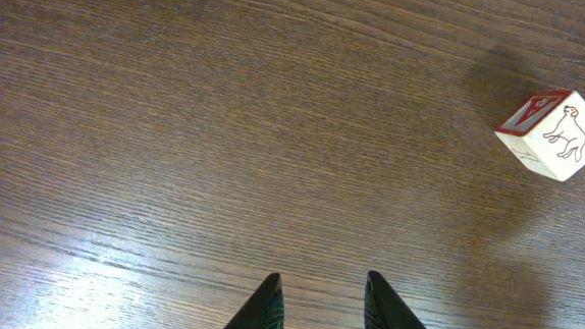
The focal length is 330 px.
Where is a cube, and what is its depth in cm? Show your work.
Position in the image: (555, 134)
Edge pixels: (527, 102), (583, 165)
Span in the image = √((583 − 527)² + (165 − 102)²) = 84 px
Actual span ≈ 3.9 cm
Distance = focal length × actual span / span in the image = 330 × 3.9 / 84 = 15.3 cm
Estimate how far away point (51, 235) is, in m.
0.198
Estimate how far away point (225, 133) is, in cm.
18.2
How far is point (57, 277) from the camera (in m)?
0.204
